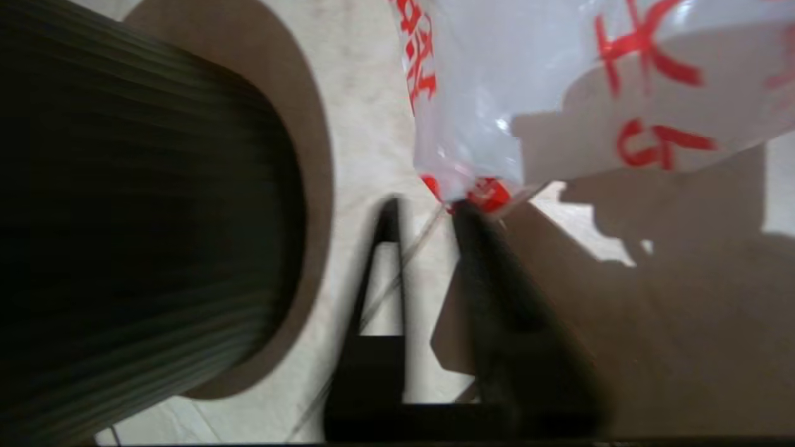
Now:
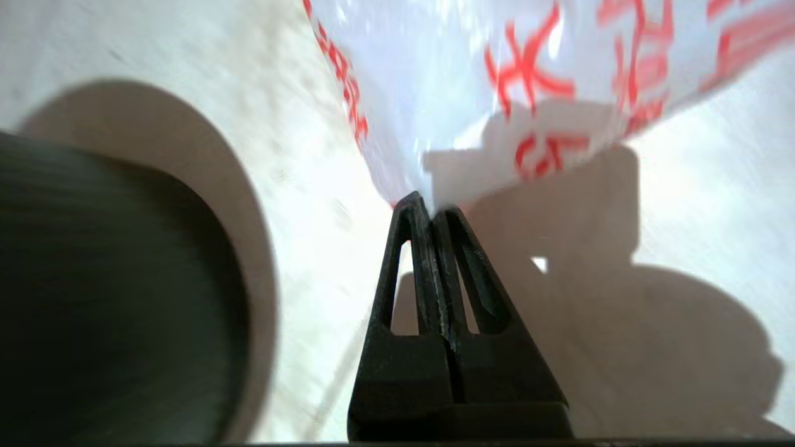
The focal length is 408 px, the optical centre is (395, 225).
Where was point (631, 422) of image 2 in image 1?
[662, 357]
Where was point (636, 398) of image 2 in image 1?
[673, 333]
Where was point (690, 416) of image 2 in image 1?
[735, 361]
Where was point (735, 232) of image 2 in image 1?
out of view
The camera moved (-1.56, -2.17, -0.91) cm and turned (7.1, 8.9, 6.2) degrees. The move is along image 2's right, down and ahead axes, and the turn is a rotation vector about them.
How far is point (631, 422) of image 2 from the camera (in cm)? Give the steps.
In image 1: (662, 357)
Lens distortion: small
With the camera's turn undone = (662, 357) rotated by (-7.1, -8.9, -6.2) degrees = (602, 375)
Disparity in y = 375 - 422 = -47 px
Pixels from centre = 375 - 225 = 150 px
Depth = (focal length * move down - pixels from centre * move ahead) / disparity = (408 * (-2.17) - 150 * (-0.91)) / (-47) = (-885.36 - (-136.5)) / (-47) = -748.86 / (-47) = 15.9 cm
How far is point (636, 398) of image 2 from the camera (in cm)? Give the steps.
In image 1: (673, 333)
Lens distortion: small
With the camera's turn undone = (673, 333) rotated by (-7.1, -8.9, -6.2) degrees = (608, 350)
Disparity in y = 350 - 398 = -48 px
Pixels from centre = 350 - 225 = 125 px
Depth = (focal length * move down - pixels from centre * move ahead) / disparity = (408 * (-2.17) - 125 * (-0.91)) / (-48) = (-885.36 - (-113.75)) / (-48) = -771.61 / (-48) = 16.1 cm
